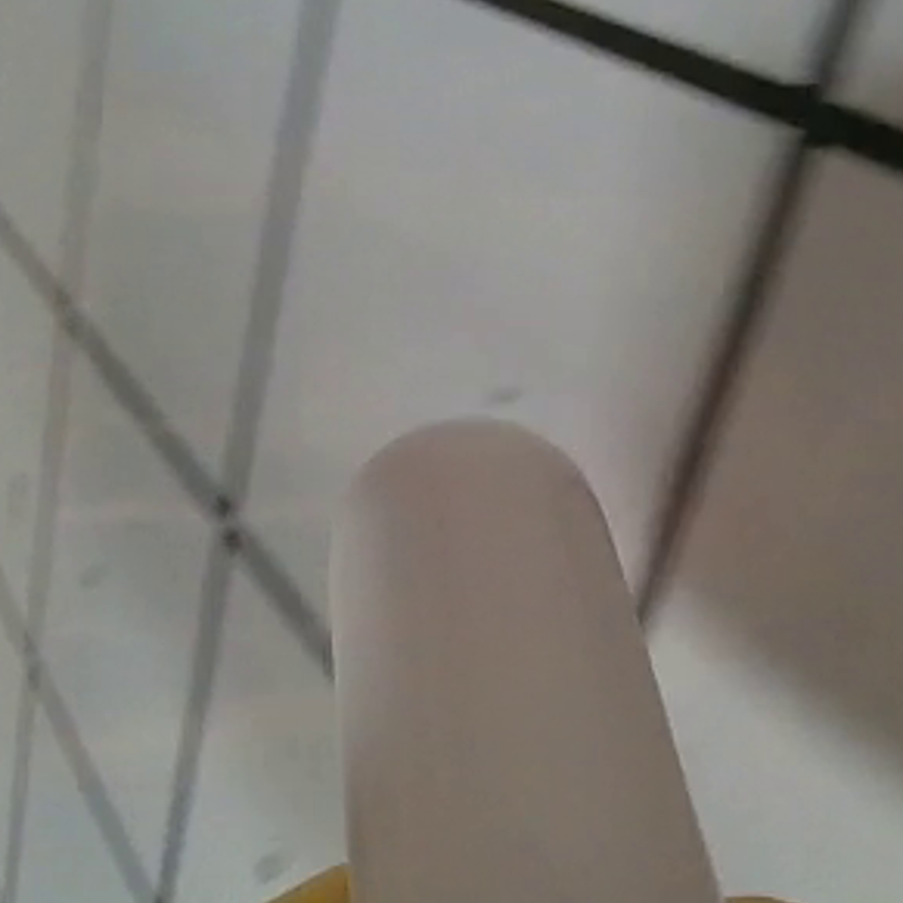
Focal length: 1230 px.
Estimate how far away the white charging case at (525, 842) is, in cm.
7.4
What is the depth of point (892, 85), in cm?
10.5
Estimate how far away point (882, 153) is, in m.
0.106
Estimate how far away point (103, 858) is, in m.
0.290
